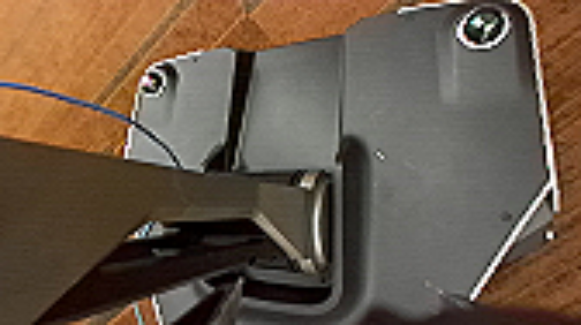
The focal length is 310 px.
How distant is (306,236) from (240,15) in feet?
2.457

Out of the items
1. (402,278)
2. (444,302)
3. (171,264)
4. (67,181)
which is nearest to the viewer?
(67,181)

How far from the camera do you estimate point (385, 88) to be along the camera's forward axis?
0.420 meters

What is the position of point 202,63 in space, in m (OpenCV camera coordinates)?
(-0.158, -0.178, 0.564)

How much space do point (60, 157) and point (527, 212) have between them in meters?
0.404

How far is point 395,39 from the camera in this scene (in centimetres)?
43.1

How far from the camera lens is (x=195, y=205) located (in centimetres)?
19.7

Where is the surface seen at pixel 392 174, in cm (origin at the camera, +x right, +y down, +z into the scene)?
(12.8, 1.5, 39.0)

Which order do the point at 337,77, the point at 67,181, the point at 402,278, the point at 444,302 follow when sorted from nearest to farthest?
the point at 67,181
the point at 444,302
the point at 402,278
the point at 337,77

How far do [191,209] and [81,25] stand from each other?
1.274 meters

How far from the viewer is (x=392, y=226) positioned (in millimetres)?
377

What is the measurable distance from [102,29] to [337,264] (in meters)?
1.155

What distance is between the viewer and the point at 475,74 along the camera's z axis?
0.382 meters

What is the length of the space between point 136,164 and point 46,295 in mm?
66

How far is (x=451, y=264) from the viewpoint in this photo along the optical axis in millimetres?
349

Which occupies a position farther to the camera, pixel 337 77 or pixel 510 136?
pixel 337 77

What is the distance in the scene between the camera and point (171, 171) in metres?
0.180

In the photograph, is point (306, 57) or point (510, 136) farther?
point (306, 57)

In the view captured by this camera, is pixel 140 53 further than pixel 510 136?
Yes

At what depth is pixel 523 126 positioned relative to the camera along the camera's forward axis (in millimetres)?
352

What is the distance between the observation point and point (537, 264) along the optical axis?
0.537 meters

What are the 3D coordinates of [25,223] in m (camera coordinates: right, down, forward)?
(-0.097, 0.022, 0.115)

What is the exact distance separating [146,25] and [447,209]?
3.358ft
